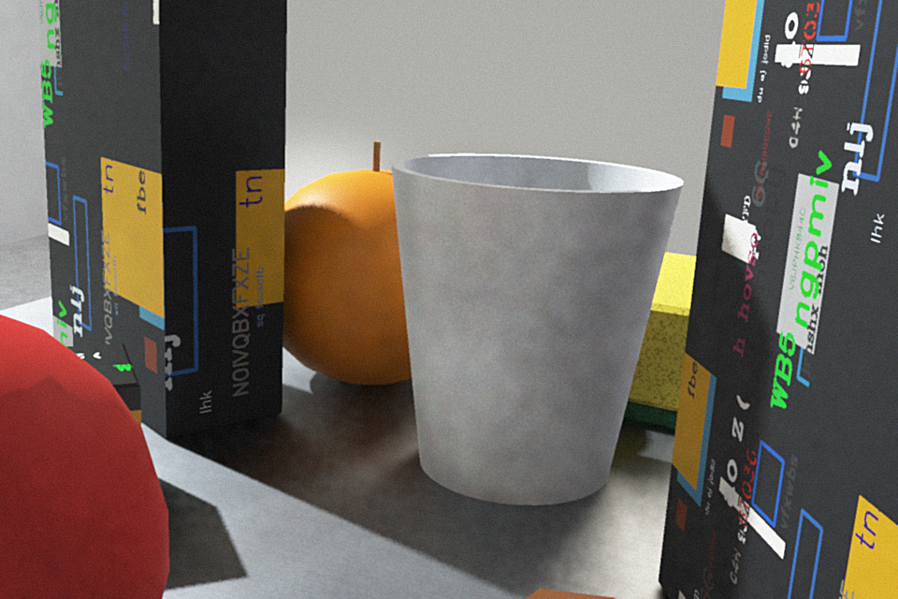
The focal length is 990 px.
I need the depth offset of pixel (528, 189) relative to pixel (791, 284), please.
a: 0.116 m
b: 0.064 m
b

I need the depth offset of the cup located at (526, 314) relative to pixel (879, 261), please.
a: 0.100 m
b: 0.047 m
a

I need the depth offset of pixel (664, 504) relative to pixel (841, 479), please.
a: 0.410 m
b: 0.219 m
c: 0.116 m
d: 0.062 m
c

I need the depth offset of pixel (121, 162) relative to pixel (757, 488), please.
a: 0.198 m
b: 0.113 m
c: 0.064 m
b

